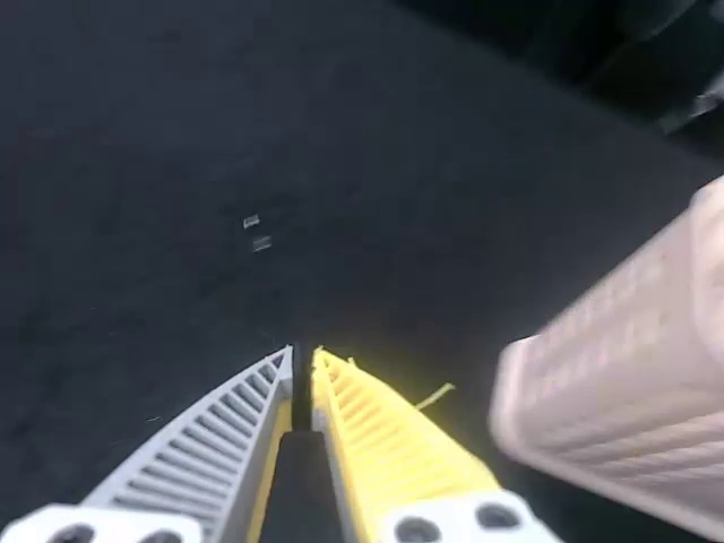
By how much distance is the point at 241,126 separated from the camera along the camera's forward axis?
33.3 cm

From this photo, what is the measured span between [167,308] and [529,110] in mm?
290

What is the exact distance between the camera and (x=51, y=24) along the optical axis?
13.77 inches

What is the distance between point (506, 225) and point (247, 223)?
0.537 ft

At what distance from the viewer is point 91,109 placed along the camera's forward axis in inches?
12.75

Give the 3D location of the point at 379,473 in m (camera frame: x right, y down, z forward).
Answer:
(0.005, 0.035, 0.087)

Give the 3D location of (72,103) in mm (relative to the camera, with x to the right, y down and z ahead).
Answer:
(-173, -101, 324)

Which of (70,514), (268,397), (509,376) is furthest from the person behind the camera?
(509,376)

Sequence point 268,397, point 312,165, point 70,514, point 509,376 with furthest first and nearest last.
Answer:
point 312,165 > point 509,376 > point 268,397 > point 70,514

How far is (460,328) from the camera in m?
0.295

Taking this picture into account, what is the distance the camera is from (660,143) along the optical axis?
392mm

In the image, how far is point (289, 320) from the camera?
282mm

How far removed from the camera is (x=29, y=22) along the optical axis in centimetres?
34.8

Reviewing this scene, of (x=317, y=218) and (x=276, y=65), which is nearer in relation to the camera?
(x=317, y=218)

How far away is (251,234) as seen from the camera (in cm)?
30.1

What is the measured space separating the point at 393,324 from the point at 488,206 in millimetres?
107

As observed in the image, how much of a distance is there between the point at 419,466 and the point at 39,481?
0.711 feet

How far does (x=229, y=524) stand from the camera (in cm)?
7.7

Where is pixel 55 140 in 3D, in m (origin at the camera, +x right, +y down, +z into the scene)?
(-0.176, -0.074, 0.310)

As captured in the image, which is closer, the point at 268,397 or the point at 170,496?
the point at 170,496

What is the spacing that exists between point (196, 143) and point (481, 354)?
214 mm

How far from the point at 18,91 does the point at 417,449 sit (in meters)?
0.350

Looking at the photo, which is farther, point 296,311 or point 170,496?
point 296,311
